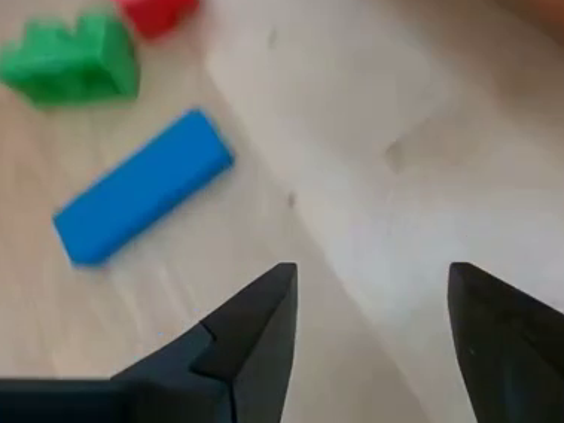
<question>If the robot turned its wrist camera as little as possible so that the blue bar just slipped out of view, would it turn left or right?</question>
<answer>right</answer>
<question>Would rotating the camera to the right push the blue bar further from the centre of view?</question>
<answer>yes</answer>
